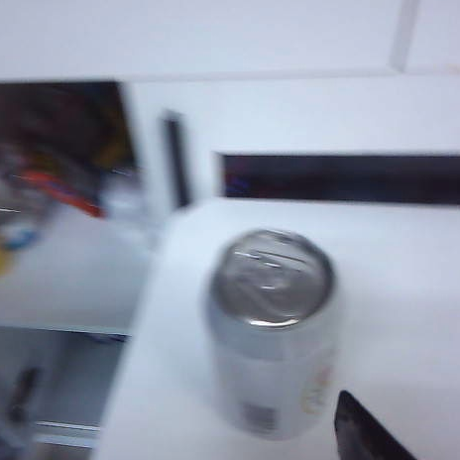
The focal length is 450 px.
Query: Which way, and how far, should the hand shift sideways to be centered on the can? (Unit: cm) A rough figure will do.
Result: Right 4 cm
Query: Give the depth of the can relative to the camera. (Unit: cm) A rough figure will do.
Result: 18 cm
